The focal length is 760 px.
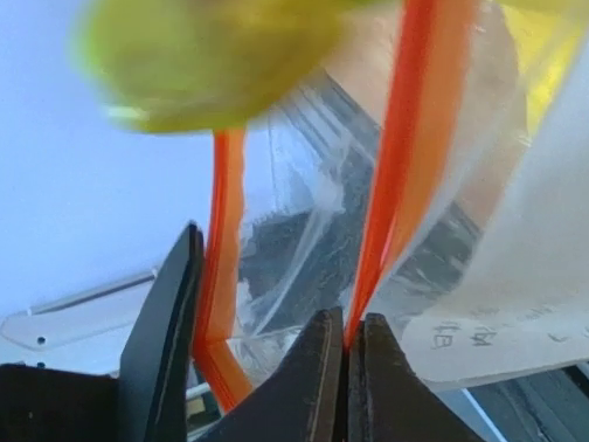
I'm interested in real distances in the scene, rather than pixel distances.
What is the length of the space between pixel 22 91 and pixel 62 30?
0.07 m

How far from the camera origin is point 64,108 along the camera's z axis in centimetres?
78.7

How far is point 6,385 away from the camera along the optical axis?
24.2 cm

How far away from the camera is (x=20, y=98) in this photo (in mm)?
761

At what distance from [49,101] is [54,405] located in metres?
0.59

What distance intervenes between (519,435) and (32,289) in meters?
0.60

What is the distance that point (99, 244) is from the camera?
91.2 cm

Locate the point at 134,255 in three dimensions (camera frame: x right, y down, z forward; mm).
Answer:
(-193, 42, 938)

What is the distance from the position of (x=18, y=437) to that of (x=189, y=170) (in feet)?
2.22

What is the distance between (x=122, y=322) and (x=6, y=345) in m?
0.08

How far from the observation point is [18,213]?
0.84 metres

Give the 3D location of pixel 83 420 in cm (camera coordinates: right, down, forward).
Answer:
(-6.7, 6.3, 24.4)

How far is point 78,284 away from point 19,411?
2.352 ft

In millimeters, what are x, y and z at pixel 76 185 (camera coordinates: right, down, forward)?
(-239, -39, 852)

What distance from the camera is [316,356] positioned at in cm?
11.2

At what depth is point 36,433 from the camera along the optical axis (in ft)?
0.77

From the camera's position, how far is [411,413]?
89 millimetres

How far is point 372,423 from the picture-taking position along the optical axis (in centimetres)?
8.7
